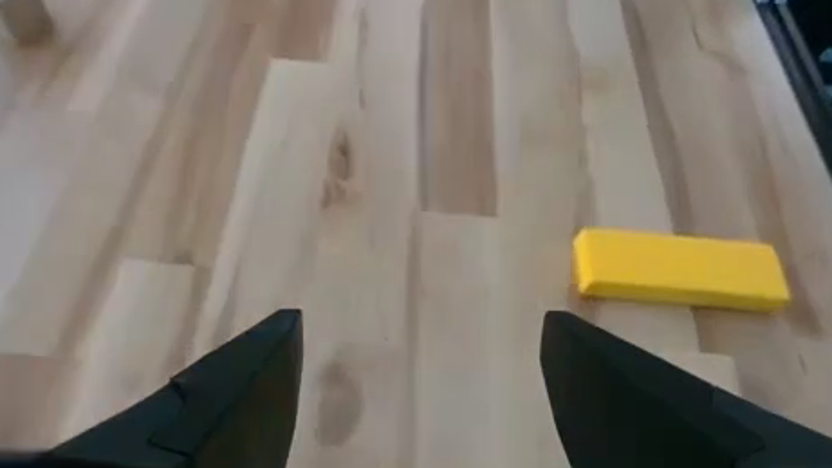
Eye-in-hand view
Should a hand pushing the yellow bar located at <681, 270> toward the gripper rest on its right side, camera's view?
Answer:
yes
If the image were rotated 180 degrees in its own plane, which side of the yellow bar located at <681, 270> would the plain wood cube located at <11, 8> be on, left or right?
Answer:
right
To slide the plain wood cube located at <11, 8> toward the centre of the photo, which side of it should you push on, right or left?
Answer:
left
